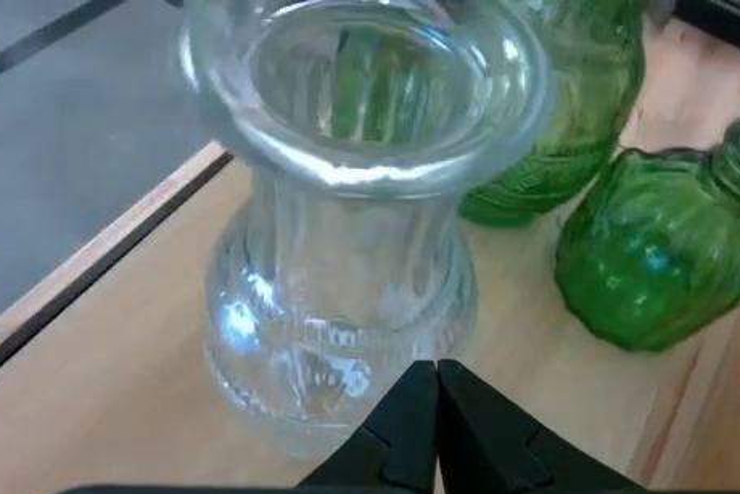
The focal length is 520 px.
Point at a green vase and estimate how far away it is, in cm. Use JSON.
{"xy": [670, 247], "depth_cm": 17.0}
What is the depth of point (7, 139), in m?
1.305
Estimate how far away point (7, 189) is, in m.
1.238
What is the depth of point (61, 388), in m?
0.167
